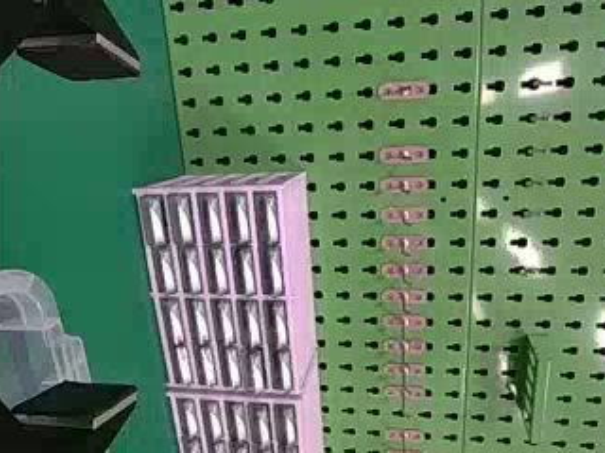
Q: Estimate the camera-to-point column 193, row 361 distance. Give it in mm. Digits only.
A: 658
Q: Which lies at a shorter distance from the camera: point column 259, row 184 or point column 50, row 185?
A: point column 50, row 185
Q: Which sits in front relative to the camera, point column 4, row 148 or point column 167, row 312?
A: point column 4, row 148
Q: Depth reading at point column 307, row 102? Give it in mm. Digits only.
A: 668
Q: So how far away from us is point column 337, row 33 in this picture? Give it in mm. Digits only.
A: 630
